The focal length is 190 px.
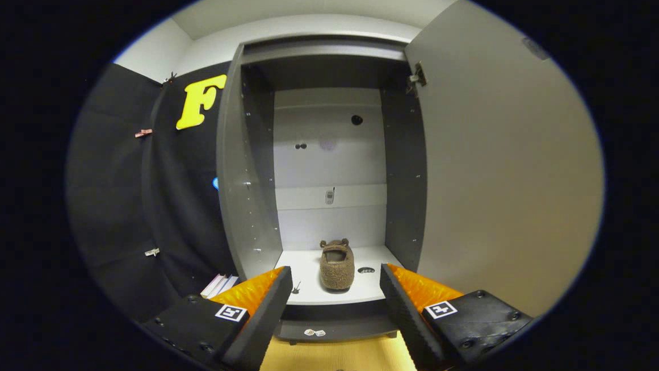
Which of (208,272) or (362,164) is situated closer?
(362,164)

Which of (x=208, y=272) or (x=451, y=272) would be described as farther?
(x=208, y=272)

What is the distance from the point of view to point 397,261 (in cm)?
44.1

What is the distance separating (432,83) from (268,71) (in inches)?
14.28

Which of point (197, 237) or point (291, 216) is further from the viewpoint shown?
point (197, 237)

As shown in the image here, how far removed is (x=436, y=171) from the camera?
0.922 ft

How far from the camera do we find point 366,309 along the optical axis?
17.36 inches

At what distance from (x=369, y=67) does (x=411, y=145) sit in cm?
24.7

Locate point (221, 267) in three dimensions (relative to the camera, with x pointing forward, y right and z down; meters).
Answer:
(0.682, -0.514, 0.435)

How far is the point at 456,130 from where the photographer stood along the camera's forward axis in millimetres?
213

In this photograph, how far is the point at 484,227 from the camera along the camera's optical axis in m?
0.171

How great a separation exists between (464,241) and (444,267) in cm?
7.6

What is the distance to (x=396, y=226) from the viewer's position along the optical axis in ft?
1.574

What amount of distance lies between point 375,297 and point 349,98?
0.631m

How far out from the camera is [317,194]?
558mm

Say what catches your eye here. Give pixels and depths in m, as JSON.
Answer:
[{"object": "cabinet", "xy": [247, 205], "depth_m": 0.338}]

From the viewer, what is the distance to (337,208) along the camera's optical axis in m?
0.562

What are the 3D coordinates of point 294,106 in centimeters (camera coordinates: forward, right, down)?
(54.1, -11.3, -29.0)
